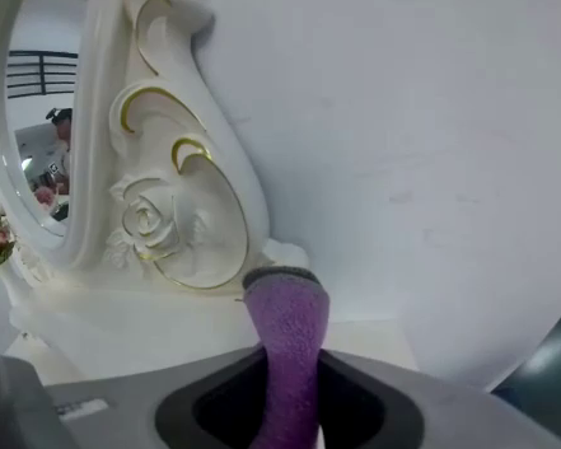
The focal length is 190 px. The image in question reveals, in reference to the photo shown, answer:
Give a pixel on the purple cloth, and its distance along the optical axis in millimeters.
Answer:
(281, 397), 68 millimeters

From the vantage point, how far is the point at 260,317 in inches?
3.96

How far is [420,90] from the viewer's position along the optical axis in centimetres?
11.9

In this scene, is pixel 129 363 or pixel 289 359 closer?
pixel 289 359

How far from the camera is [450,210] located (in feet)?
0.484

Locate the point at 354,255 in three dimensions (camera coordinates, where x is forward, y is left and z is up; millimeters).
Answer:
(187, -76, -30)

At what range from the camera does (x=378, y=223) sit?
0.553 feet

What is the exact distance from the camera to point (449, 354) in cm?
23.0

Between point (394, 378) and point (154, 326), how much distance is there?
237 millimetres

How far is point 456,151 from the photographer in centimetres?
13.0

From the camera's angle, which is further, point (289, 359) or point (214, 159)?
point (214, 159)

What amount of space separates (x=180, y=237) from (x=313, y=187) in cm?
12.3

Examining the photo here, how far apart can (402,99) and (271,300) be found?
17.8 centimetres

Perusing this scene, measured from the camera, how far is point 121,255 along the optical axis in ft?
0.643

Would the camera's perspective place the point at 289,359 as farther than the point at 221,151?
No

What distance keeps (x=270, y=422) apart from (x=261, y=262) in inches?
4.63

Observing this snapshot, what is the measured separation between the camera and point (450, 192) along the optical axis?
14.2cm

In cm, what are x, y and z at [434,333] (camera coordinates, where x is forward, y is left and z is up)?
(21.3, -23.8, -16.3)
